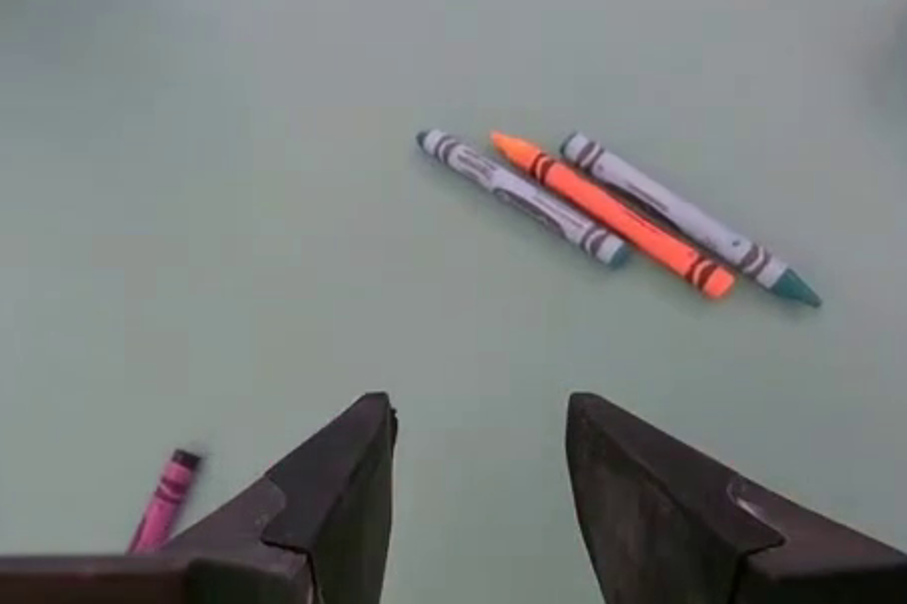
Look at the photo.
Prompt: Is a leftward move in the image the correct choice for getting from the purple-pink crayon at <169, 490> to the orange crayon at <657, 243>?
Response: No

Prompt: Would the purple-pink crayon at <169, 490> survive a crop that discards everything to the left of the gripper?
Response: No

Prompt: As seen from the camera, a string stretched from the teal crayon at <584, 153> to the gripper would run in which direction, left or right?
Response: Left

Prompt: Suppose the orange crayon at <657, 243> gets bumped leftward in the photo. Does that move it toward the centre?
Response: Yes

